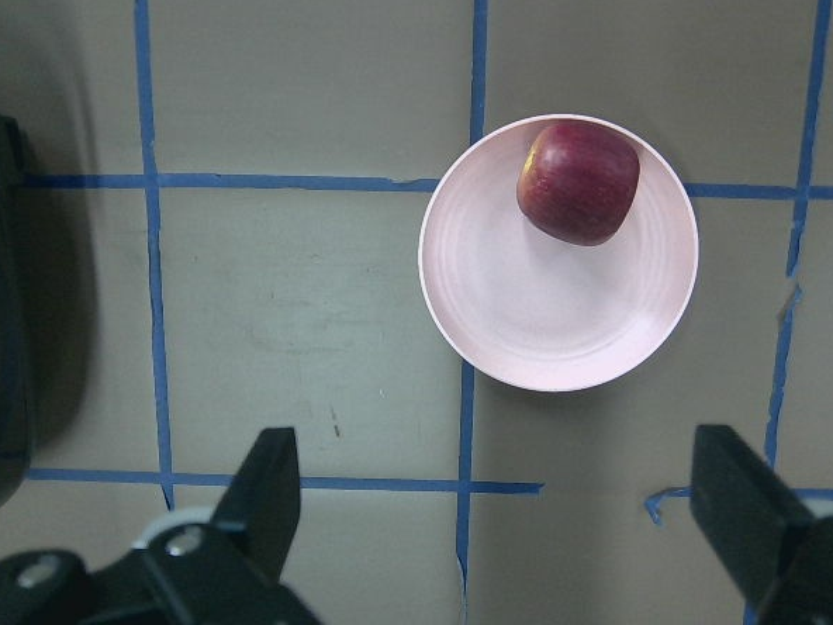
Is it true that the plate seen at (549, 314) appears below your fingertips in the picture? No.
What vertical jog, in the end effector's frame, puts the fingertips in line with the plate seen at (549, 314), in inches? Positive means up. -2.1
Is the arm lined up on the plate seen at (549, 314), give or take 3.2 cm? No.
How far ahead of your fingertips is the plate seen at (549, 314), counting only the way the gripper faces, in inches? 13.1
